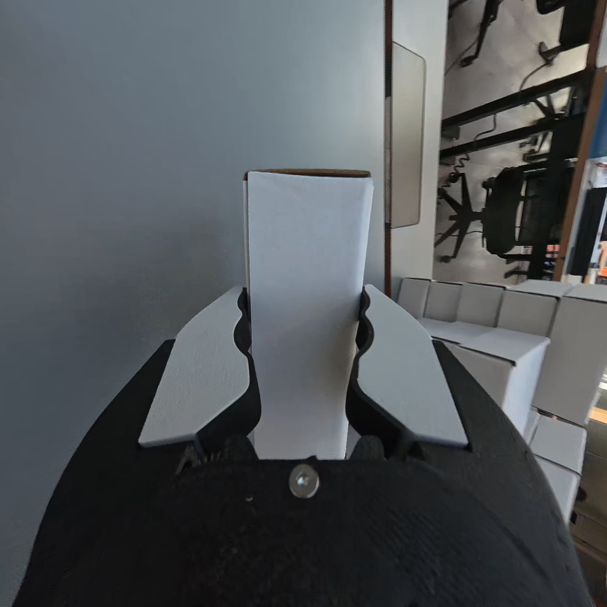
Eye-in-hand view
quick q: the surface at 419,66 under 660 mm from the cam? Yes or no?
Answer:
yes
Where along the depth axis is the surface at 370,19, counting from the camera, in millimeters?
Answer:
about 326 mm
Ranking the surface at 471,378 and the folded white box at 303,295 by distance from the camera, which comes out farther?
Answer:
the folded white box at 303,295
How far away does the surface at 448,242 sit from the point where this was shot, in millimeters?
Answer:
about 2142 mm
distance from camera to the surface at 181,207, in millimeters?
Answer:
about 230 mm
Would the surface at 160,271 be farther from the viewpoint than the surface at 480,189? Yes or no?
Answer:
no
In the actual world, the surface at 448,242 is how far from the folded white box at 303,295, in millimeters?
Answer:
about 2418 mm
